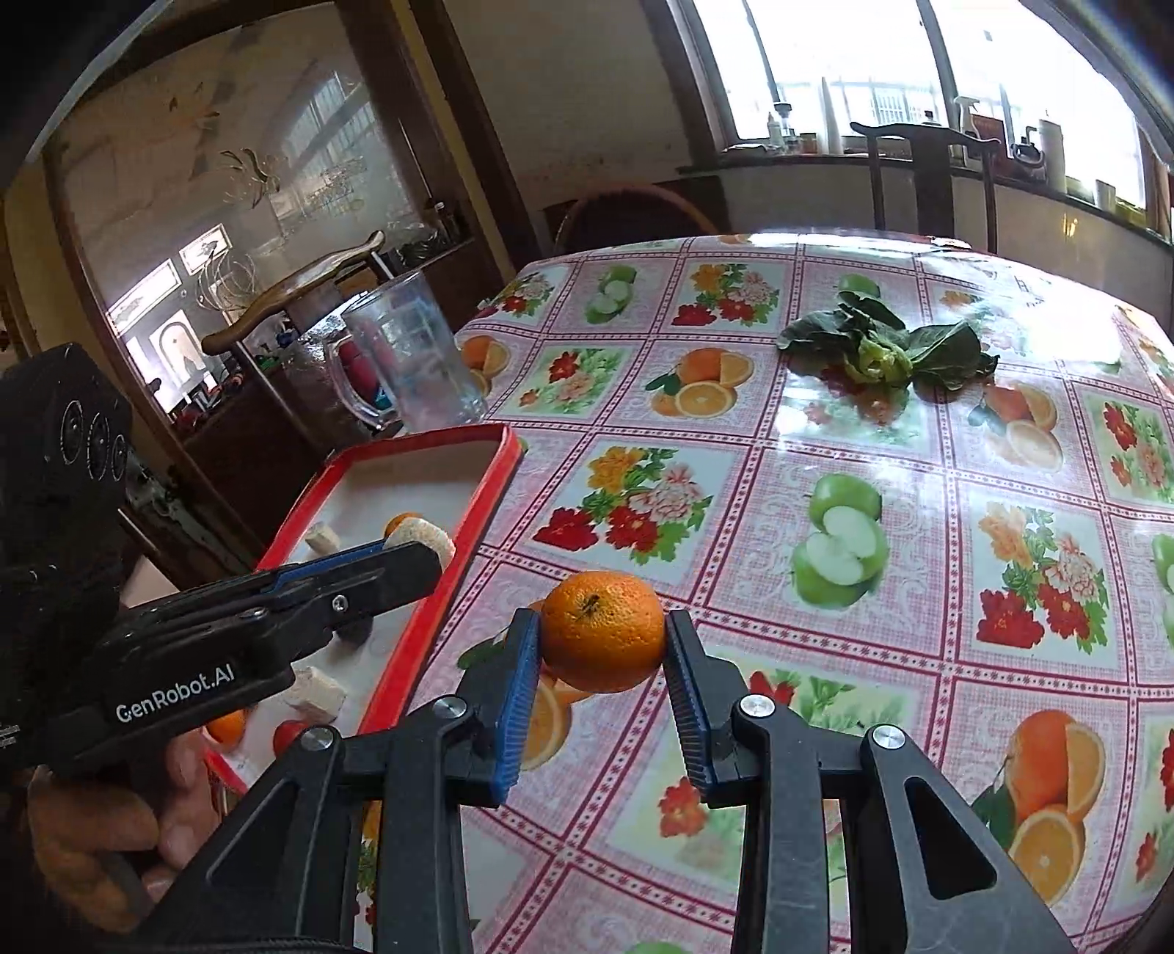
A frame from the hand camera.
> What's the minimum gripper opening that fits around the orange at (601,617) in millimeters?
31 mm
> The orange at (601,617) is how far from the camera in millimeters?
108 mm
